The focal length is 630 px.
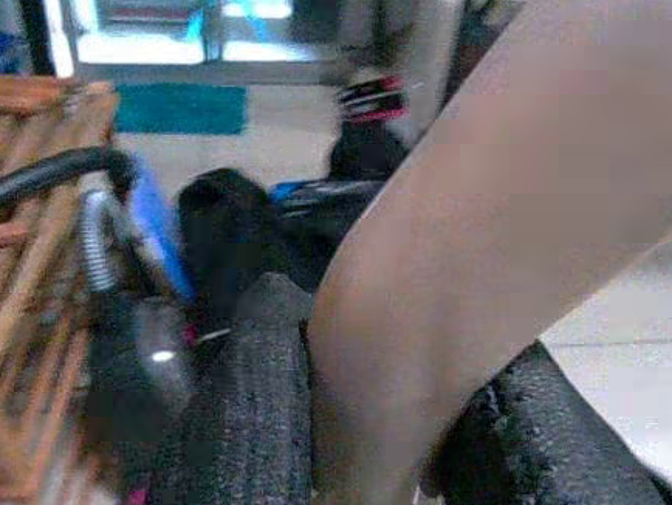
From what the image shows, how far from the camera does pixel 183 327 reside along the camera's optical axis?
33.99 inches

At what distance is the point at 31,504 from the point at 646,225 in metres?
0.757

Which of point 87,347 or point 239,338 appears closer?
point 239,338

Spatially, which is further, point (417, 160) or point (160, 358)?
point (160, 358)

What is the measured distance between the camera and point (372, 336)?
0.222ft

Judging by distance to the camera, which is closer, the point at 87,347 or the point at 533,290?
the point at 533,290

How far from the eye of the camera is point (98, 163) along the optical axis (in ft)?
2.658

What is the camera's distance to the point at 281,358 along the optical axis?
0.214 ft

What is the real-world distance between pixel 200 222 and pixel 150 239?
0.107 metres

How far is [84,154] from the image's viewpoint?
788 millimetres

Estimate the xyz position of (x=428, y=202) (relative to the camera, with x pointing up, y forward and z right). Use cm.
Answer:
(0.5, 6.2, 0.9)

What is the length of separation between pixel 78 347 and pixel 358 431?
900 mm

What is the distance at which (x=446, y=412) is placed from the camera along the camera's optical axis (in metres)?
0.070

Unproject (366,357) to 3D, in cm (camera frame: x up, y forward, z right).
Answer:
(-1.2, 6.9, 0.3)

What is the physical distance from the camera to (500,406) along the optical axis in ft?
0.209

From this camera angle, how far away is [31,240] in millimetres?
679

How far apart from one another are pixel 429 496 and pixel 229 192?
914 millimetres

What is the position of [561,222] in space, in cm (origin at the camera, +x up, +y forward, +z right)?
(0.3, 5.9, 2.1)

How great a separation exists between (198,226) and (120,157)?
0.164 m

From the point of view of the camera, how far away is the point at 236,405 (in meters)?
0.062
